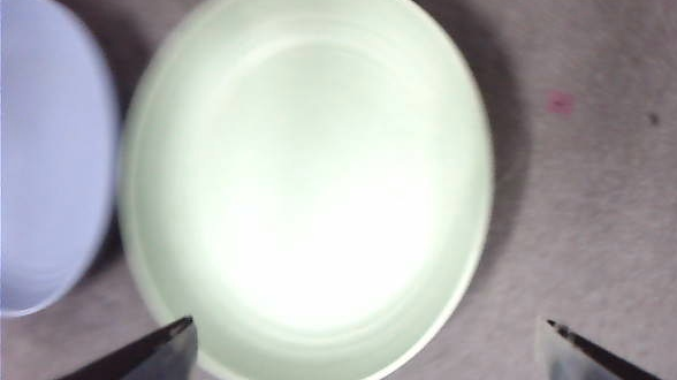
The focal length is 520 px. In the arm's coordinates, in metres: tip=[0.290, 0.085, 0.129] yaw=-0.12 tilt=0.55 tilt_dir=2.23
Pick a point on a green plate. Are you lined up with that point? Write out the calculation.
Green plate: pixel (305, 204)
Spot straight below the gripper: (463, 296)
Gap right in the picture: about -0.088 m
Gap up in the picture: about 0.041 m
Picture right, in the arm's axes = (cos(yaw), sin(yaw)) = (cos(-0.12), sin(-0.12)) = (0.993, -0.120)
Picture up, in the arm's axes = (-sin(yaw), cos(yaw)) = (0.120, 0.993)
Move = gap right * picture right + gap up * picture up = -0.088 * (0.993, -0.120) + 0.041 * (0.120, 0.993) = (-0.082, 0.051) m
New position = tip + move = (0.290, 0.085) + (-0.082, 0.051) = (0.208, 0.136) m
Distance to move = sqrt((-0.082)^2 + 0.051^2) = 0.097 m
Lined up (within 0.02 m)? 0.097 >= 0.02, so no
